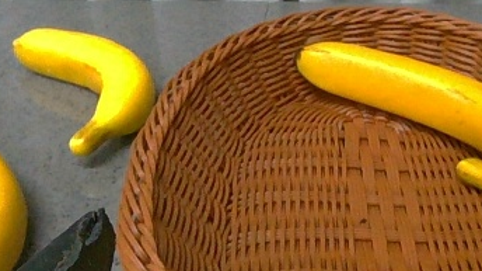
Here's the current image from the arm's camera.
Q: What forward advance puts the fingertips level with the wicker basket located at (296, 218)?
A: 0.159m
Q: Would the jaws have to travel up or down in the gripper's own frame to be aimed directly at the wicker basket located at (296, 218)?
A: down
